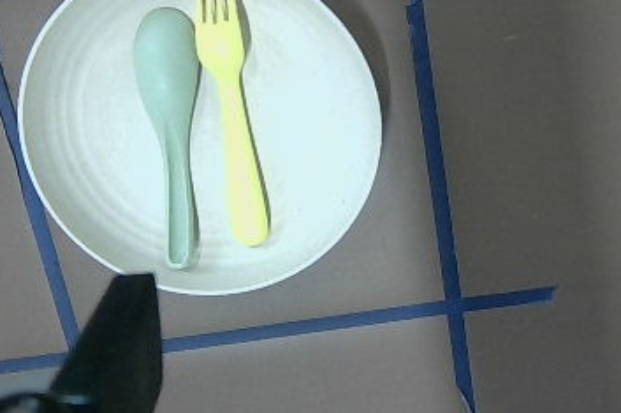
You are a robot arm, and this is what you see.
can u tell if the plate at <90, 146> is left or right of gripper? left
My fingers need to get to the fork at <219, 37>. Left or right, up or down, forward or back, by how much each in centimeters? 8.6 to the left / 0.9 up / 28.9 forward
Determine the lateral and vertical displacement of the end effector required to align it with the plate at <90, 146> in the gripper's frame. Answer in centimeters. 16.6 to the left / 5.8 down
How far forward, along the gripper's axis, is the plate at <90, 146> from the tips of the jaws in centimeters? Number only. 30.8
